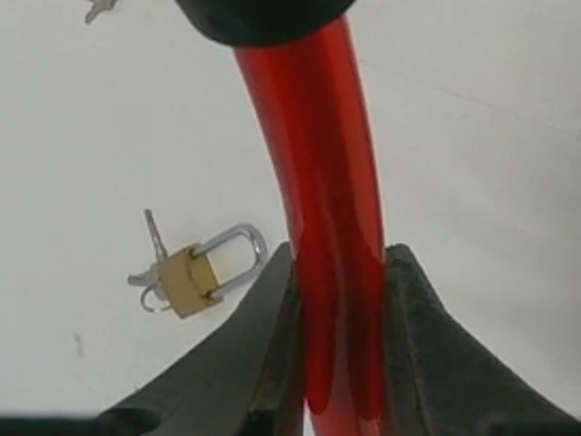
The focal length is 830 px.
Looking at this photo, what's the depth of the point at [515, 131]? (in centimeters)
25 centimeters.
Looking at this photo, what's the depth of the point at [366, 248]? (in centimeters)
11 centimeters.
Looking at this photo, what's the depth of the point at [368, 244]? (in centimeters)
11 centimeters.
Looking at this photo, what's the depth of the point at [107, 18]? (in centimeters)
41 centimeters.
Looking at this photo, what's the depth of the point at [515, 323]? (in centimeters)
27 centimeters.
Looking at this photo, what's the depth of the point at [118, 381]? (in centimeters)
51 centimeters.
